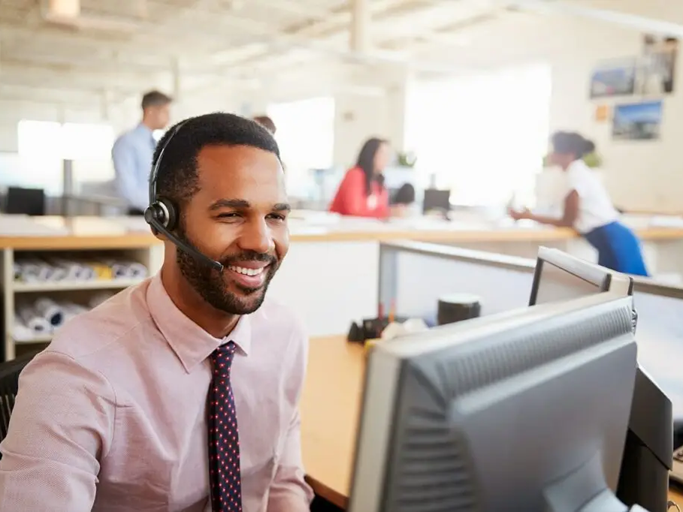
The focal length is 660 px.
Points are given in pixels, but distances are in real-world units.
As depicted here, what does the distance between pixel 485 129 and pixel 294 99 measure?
507 cm

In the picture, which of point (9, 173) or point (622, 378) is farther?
point (9, 173)

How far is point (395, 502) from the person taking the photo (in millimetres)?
425

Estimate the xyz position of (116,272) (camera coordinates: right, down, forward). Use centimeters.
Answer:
(-90, 7, 268)

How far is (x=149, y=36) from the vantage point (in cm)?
885

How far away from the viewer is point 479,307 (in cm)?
186

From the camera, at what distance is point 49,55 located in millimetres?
10198

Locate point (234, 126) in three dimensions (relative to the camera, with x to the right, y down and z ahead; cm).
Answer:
(-16, -19, 97)

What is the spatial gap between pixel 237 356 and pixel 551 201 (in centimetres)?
474

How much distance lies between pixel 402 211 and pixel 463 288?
87.4 inches

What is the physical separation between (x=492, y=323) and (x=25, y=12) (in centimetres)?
877

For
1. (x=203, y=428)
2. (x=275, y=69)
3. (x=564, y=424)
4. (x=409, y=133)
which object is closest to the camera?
(x=564, y=424)

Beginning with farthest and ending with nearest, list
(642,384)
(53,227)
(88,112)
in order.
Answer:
1. (88,112)
2. (53,227)
3. (642,384)

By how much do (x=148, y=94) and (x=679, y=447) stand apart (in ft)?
12.0

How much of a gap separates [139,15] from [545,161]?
3.67 meters

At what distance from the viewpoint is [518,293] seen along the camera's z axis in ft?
5.87

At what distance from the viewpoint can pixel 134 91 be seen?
1283 centimetres

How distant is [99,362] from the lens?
86cm

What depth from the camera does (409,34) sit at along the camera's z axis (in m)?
7.92

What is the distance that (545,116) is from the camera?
22.8 ft

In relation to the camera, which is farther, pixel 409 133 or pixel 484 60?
pixel 409 133

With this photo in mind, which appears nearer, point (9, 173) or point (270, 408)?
point (270, 408)

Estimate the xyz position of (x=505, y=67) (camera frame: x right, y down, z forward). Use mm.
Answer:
(1852, -2128, 7453)
